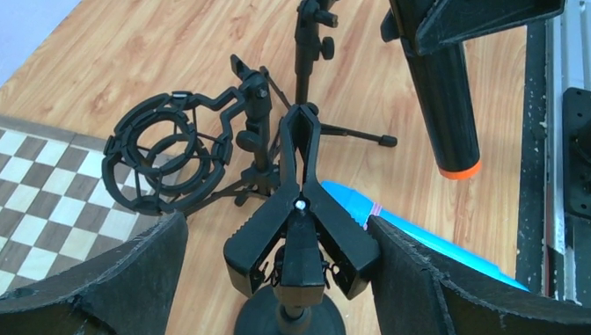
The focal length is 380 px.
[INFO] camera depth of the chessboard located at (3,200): 16 in
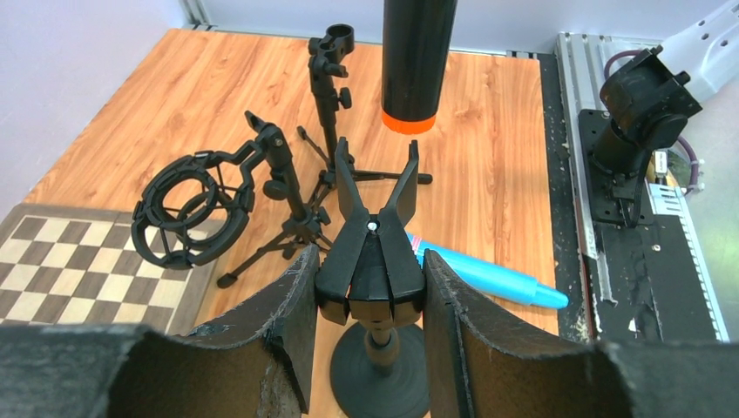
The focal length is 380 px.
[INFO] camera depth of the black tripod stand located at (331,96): 15 in
